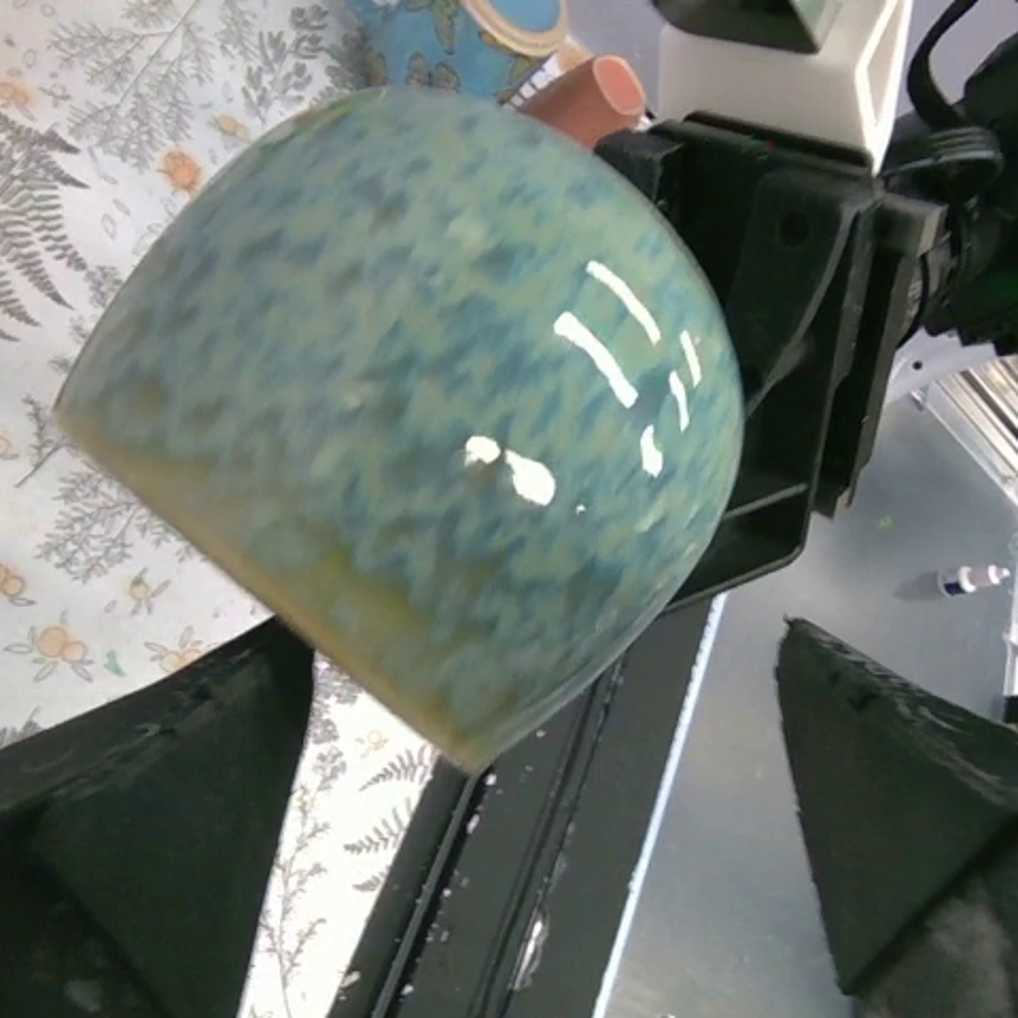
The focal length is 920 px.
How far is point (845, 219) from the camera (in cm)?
18.3
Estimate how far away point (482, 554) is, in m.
0.123
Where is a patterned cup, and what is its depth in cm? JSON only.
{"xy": [406, 382], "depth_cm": 11.9}
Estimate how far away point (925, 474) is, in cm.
88.9
